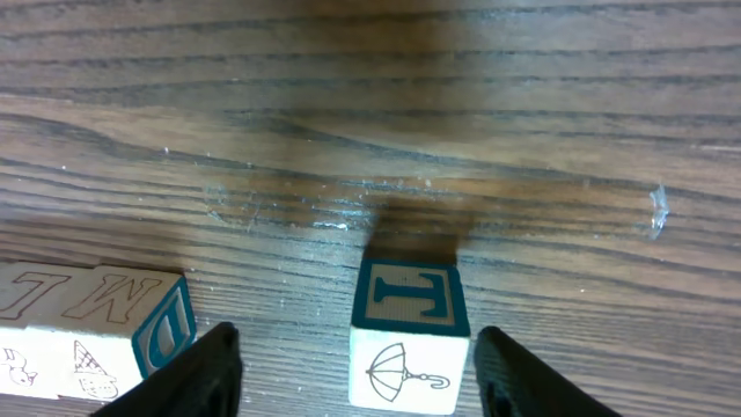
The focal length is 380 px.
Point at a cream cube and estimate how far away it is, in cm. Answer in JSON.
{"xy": [410, 330], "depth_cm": 9.2}
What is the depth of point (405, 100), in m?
0.095
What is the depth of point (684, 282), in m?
0.112
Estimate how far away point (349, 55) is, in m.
0.091
